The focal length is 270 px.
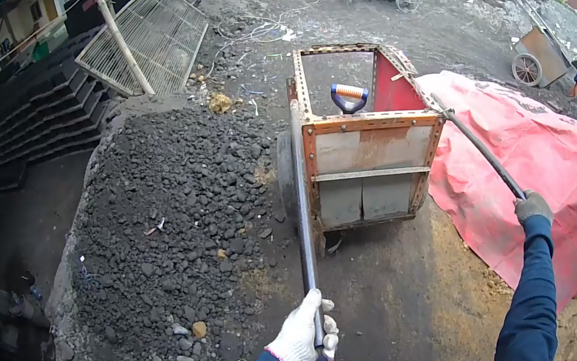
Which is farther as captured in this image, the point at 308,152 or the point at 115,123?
the point at 115,123

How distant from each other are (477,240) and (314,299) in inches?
56.70

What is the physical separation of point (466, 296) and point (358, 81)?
2160 millimetres

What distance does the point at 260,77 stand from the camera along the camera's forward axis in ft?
9.227

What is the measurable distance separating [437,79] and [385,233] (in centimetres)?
149.2

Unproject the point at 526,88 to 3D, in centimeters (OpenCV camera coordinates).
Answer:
(211.0, -87.4, 167.5)

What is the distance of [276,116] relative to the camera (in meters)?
2.377

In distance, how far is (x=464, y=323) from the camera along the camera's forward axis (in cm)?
113.0

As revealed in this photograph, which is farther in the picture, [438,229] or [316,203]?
[438,229]

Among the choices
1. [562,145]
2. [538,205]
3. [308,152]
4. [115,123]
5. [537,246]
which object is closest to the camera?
[537,246]

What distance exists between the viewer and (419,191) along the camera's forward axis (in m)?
1.089

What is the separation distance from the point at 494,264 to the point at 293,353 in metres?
1.535

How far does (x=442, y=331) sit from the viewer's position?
111.7 centimetres

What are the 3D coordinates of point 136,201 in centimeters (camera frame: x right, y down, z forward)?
(-94.1, 12.5, 149.4)

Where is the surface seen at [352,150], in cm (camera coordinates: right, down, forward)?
(22.0, -10.5, 93.1)

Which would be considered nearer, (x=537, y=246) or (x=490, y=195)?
(x=537, y=246)

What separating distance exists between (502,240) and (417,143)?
101.5 centimetres

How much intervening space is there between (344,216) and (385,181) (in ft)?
0.815

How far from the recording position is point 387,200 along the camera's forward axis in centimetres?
111.9

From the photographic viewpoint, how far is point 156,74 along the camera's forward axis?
241.7 cm

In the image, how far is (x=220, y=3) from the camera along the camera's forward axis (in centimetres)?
367.6

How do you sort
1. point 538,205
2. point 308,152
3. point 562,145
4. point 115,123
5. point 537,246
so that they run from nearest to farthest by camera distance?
point 537,246
point 538,205
point 308,152
point 562,145
point 115,123

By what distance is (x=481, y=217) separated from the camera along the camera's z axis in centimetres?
139.5
